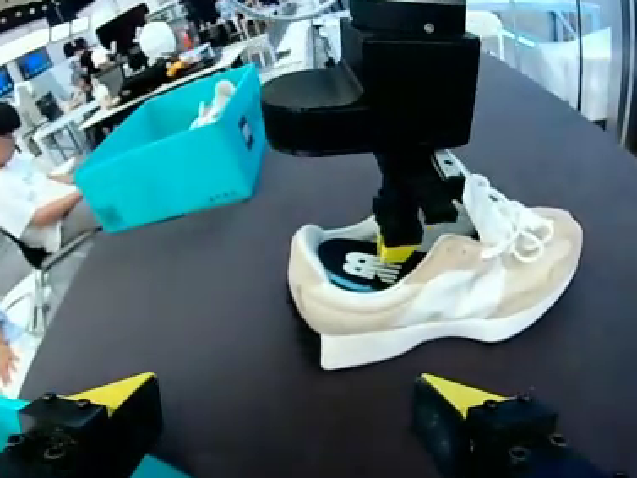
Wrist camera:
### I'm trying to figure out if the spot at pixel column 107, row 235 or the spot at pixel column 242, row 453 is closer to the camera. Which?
The spot at pixel column 242, row 453

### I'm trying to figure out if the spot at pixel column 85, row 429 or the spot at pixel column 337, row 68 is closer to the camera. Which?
The spot at pixel column 85, row 429

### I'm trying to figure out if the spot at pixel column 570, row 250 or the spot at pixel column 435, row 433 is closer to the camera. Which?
The spot at pixel column 435, row 433

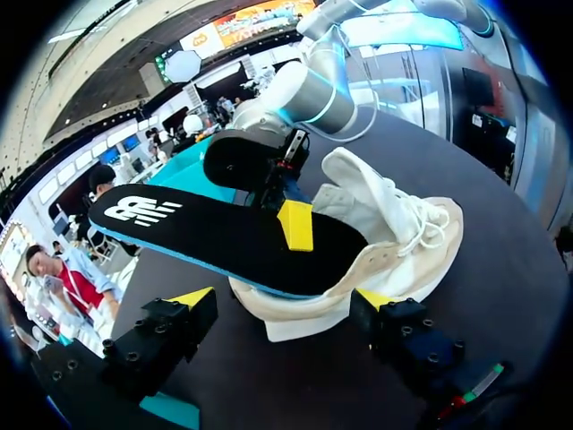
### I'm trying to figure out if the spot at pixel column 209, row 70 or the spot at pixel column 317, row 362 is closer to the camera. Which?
The spot at pixel column 317, row 362

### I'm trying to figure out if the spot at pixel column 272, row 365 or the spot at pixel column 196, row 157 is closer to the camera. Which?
The spot at pixel column 272, row 365

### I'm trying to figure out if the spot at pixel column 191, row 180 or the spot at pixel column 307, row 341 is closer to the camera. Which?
The spot at pixel column 307, row 341

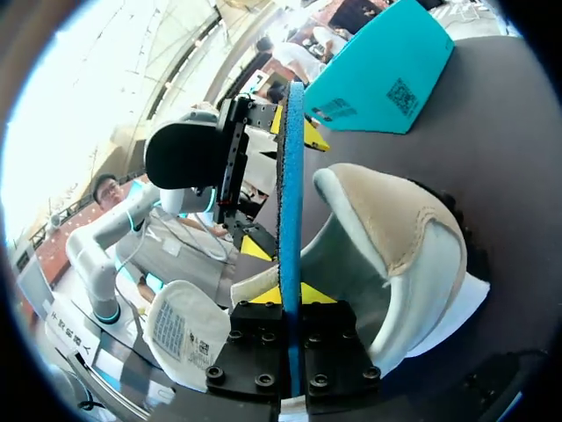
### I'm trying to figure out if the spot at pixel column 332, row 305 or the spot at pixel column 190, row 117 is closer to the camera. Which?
The spot at pixel column 332, row 305

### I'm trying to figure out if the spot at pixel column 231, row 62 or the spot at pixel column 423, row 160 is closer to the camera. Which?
The spot at pixel column 423, row 160

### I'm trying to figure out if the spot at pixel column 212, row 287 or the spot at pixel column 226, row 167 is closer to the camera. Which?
The spot at pixel column 226, row 167

